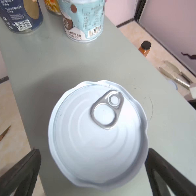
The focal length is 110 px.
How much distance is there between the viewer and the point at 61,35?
19.9 centimetres

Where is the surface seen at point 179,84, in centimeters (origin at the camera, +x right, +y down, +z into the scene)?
(41.3, -6.7, 58.1)

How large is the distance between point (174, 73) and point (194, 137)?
0.561 m

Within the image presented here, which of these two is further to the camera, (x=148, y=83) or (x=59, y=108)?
(x=148, y=83)

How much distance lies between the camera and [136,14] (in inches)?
29.82

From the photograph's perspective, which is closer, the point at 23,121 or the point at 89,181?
the point at 89,181

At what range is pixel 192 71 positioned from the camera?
0.670m

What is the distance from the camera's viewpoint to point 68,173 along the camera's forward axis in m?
0.074

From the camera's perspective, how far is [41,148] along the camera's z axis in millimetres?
132

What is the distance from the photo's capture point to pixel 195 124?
15.3cm

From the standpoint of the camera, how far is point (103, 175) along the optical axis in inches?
3.02

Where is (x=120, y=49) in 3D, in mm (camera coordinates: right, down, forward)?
(39, -81, 193)

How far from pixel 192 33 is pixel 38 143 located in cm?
80.2

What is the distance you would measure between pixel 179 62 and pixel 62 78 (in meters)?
0.703

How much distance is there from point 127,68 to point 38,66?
145 mm

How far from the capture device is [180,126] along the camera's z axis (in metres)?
0.151

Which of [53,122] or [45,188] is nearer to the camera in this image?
[53,122]
